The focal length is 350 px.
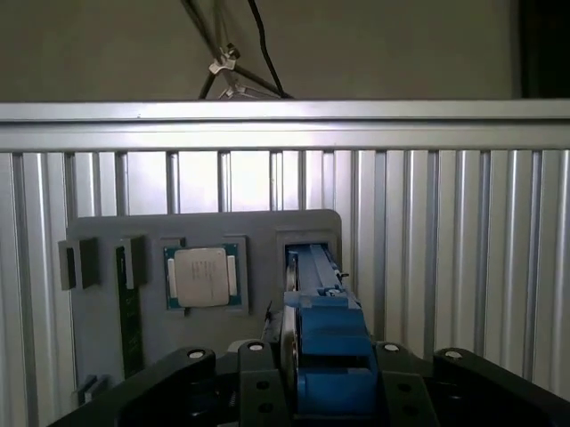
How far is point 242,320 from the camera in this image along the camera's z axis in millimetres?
264

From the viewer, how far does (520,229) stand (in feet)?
0.883

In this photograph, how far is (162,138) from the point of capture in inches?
10.39

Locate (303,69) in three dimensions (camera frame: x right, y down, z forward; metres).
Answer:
(0.049, -0.430, 1.025)

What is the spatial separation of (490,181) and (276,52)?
2.956 ft

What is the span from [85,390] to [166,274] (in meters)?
0.105

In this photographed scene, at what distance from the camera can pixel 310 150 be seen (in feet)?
0.872

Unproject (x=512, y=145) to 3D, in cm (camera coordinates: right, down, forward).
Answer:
(17.3, -5.4, 26.5)

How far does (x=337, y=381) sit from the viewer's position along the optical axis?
9.1cm

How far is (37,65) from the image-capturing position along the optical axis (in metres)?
1.031

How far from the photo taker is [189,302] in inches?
9.86

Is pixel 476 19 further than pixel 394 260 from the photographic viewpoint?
Yes

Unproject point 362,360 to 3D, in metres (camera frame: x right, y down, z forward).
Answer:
(0.022, 0.042, 0.101)

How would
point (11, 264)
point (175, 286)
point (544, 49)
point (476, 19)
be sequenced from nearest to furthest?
point (175, 286) → point (11, 264) → point (544, 49) → point (476, 19)

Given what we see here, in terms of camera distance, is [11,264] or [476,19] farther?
[476,19]

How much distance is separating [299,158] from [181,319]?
0.499ft

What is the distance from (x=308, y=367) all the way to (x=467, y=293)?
0.222 metres

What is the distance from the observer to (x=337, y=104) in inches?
10.29

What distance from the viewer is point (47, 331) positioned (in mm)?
274

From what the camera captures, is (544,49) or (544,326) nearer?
(544,326)

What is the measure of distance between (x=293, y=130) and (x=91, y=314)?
209mm

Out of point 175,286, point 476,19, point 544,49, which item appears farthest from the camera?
point 476,19

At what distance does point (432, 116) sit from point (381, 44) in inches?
35.14
